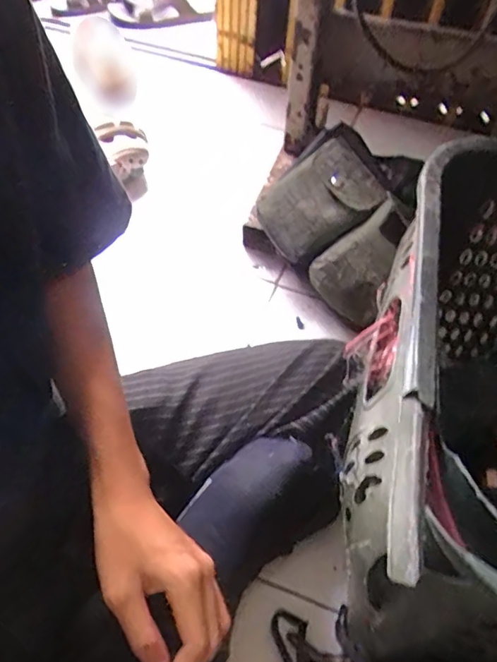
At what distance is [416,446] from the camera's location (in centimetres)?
27.1

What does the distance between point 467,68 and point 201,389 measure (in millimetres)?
592

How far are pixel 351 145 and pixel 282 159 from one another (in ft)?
0.60

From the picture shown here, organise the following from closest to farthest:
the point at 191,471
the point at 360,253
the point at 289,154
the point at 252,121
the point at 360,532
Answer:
the point at 360,532 → the point at 191,471 → the point at 360,253 → the point at 289,154 → the point at 252,121

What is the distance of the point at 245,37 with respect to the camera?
103.4cm

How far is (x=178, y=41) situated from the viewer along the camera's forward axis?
1171 millimetres

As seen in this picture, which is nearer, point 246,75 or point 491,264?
point 491,264

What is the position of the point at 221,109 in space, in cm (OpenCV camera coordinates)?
(-5.9, -48.0, 111.0)

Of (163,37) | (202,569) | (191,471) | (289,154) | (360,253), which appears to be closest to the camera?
(202,569)

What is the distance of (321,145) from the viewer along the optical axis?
700mm

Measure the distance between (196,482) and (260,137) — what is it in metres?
0.78

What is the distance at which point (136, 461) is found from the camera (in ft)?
1.28

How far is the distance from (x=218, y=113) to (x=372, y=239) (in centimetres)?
62.2

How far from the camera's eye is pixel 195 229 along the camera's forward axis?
3.984ft

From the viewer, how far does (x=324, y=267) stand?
69.5 centimetres

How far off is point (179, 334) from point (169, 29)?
2.322 ft

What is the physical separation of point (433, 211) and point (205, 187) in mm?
868

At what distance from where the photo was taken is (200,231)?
1213mm

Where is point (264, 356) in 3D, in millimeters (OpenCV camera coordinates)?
(17, 28, 565)

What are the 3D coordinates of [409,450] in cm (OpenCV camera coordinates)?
(8.5, 6.3, 27.2)

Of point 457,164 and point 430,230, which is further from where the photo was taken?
point 457,164

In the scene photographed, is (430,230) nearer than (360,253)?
Yes

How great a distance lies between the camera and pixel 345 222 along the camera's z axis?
685mm
